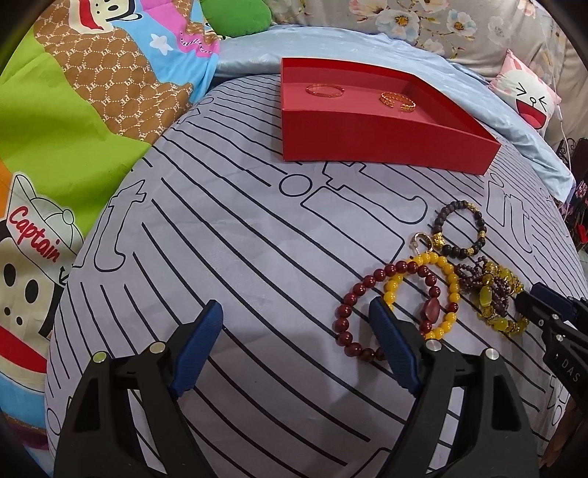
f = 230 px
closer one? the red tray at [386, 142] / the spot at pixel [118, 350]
Pretty sure it's the spot at pixel [118, 350].
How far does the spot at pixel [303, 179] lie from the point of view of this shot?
Roughly 176 mm.
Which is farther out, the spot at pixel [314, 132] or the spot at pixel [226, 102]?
The spot at pixel [226, 102] is further.
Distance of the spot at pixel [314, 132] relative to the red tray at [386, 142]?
My estimate is 63 mm.
